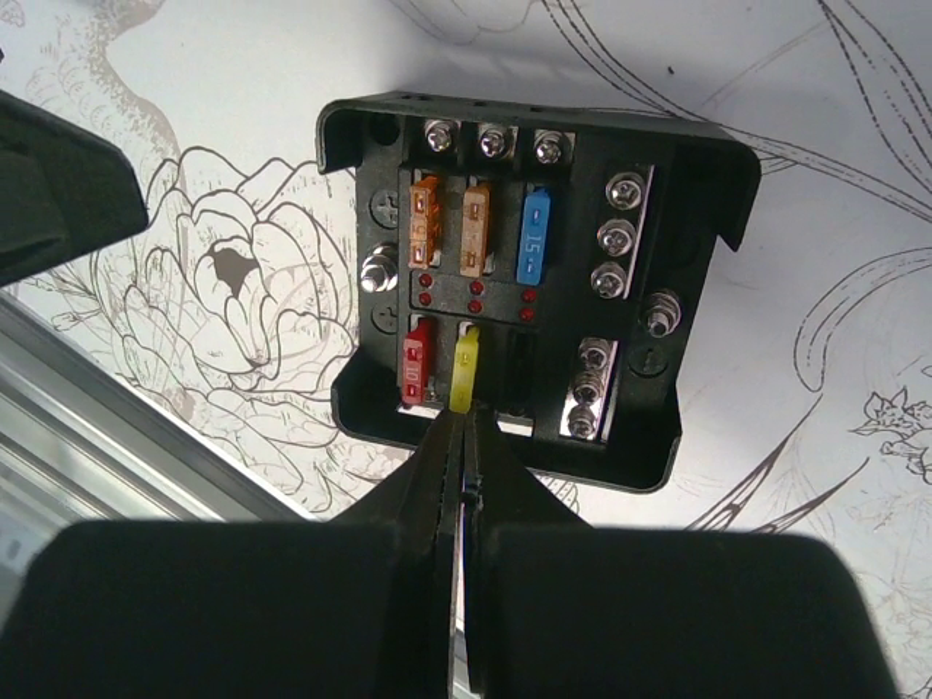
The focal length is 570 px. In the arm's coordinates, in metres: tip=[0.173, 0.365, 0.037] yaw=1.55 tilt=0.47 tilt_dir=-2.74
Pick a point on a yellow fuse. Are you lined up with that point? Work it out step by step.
Yellow fuse: at (463, 372)
Going straight down, the gripper lands at: (472, 367)
Gap right in the picture ≈ 0.006 m
Gap up in the picture ≈ 0.018 m
Picture right, in the arm's axes = (cos(yaw), sin(yaw)) = (cos(1.55), sin(1.55)) = (0.021, 1.000)
Picture up, in the arm's axes = (-sin(yaw), cos(yaw)) = (-1.000, 0.021)
Move = gap right * picture right + gap up * picture up = 0.006 * (0.021, 1.000) + 0.018 * (-1.000, 0.021) = (-0.018, 0.006) m
Goal = tip + move = (0.173, 0.365) + (-0.018, 0.006) = (0.155, 0.371) m
Distance to move = sqrt((-0.018)^2 + 0.006^2) = 0.019 m
Lined up (within 0.02 m)? 0.019 < 0.02, so yes
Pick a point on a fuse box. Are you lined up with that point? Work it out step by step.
Fuse box: at (532, 313)
Going straight down, the gripper lands at: (472, 367)
Gap right in the picture ≈ 0.020 m
Gap up in the picture ≈ 0.031 m
Picture right, in the arm's axes = (cos(yaw), sin(yaw)) = (cos(1.55), sin(1.55)) = (0.021, 1.000)
Picture up, in the arm's axes = (-sin(yaw), cos(yaw)) = (-1.000, 0.021)
Move = gap right * picture right + gap up * picture up = 0.020 * (0.021, 1.000) + 0.031 * (-1.000, 0.021) = (-0.031, 0.021) m
Goal = tip + move = (0.173, 0.365) + (-0.031, 0.021) = (0.142, 0.386) m
Distance to move = sqrt((-0.031)^2 + 0.021^2) = 0.037 m
Lined up (within 0.02 m)? 0.037 >= 0.02, so no
